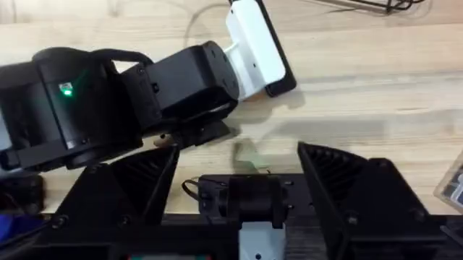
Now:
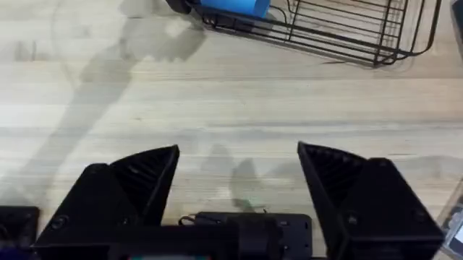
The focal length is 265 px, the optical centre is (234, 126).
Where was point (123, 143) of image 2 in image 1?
hidden
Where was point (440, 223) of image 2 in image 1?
[450, 178]
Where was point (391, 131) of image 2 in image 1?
[402, 84]
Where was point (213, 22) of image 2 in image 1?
out of view
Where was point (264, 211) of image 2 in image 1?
[267, 171]
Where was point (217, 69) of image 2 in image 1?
[214, 24]
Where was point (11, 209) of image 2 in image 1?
[15, 178]
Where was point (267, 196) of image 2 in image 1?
[271, 156]
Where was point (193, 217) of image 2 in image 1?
[196, 180]
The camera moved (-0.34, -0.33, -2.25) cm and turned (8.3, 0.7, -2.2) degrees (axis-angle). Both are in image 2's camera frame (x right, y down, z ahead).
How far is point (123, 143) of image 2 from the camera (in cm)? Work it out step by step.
Match in image 1: hidden, so can't triangulate
Estimated depth ≈ 50.0 cm
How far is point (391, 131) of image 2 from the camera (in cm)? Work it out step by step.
Match in image 1: (402, 84)
Lens distortion: small
Corrected for the turn = (402, 84) rotated by (-8.3, -0.7, 2.2) degrees = (396, 129)
Shift in x = 396 − 391 = 5 px, too small to triangulate
Estimated depth ≈ 46.7 cm
